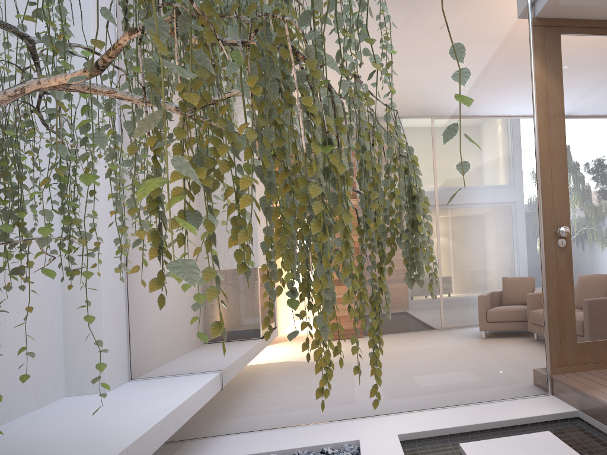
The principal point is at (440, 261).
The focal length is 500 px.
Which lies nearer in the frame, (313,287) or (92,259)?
(313,287)

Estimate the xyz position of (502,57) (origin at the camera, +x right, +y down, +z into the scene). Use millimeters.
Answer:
(372, -1389, 3392)

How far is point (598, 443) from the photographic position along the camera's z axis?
2596 millimetres

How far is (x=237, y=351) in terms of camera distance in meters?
3.01

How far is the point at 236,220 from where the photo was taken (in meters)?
0.72

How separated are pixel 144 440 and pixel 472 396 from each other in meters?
1.96

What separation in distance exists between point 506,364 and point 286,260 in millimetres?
2751

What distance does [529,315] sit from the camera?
11.1 feet

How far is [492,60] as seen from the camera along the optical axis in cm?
338

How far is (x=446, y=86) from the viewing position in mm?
3309

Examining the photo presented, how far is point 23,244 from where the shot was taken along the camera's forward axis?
1.38 m

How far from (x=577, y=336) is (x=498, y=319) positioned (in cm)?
59

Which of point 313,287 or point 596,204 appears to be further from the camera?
point 596,204

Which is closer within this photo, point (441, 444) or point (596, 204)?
point (441, 444)

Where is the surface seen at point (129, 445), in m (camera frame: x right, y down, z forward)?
(-1.07, 0.63, 1.71)

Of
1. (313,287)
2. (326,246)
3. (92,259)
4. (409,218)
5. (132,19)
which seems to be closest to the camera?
(326,246)

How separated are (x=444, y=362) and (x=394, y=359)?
1.09 ft

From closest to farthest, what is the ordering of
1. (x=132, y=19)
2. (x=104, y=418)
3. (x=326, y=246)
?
(x=326, y=246), (x=104, y=418), (x=132, y=19)

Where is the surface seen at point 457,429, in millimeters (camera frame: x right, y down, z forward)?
(100, 973, 2875)

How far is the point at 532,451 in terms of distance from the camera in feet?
7.95

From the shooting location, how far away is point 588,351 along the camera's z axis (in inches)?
136

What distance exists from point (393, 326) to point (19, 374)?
1.85 m

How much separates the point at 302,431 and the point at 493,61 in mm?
2657
